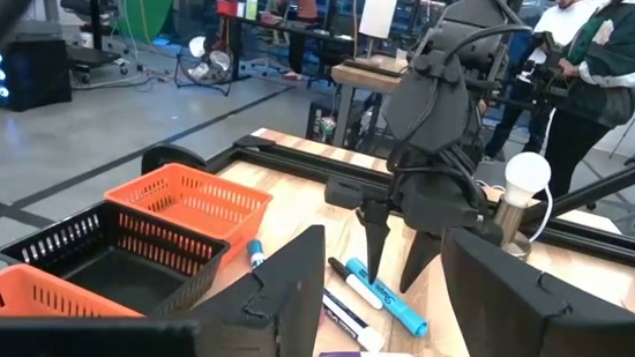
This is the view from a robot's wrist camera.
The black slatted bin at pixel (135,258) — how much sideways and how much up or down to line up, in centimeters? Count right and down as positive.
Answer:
[-24.3, 16.0]
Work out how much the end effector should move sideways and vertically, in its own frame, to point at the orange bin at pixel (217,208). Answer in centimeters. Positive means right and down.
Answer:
[-18.8, 14.8]
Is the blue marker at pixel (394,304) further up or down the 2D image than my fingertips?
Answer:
down
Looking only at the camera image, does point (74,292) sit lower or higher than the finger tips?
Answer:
lower
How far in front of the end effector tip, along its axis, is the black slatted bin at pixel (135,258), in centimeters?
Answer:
24.8
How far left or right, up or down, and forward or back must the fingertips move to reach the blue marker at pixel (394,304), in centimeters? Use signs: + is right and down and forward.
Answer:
[3.3, 20.3, 22.9]
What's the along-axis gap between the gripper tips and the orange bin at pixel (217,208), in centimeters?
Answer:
35.0
